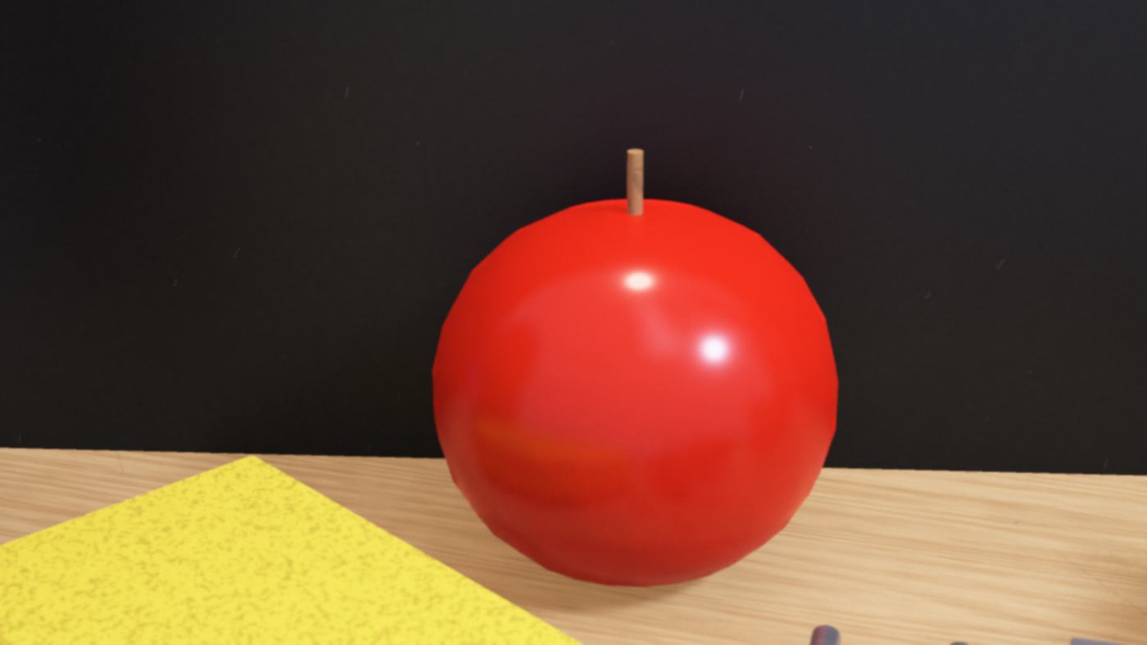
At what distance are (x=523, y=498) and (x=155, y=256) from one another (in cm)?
10.1

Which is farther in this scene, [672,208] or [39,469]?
[39,469]

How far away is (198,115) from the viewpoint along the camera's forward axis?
286 mm

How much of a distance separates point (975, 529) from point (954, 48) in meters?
0.085

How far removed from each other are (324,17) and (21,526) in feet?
0.353

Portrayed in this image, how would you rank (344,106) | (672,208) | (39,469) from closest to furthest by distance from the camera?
(672,208) → (344,106) → (39,469)

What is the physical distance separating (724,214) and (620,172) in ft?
0.068

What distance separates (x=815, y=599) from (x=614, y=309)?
0.210 ft

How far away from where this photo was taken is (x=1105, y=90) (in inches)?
10.72

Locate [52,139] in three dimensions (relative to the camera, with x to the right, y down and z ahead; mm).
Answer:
(-97, -34, 290)

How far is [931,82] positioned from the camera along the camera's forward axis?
27.4 cm

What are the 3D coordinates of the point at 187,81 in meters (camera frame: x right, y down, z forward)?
(-0.071, -0.044, 0.284)

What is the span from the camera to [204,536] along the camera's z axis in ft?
0.735

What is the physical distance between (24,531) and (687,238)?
5.26 inches

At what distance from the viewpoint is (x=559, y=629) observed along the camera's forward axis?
249mm

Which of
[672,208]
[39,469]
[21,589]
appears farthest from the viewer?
[39,469]

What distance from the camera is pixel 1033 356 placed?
0.955ft

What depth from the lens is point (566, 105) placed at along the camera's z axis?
0.921 ft

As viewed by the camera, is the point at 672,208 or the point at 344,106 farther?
the point at 344,106

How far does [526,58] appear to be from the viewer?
0.278 metres

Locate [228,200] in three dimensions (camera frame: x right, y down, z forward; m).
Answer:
(-0.065, -0.023, 0.292)

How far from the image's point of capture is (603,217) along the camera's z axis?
0.815 feet
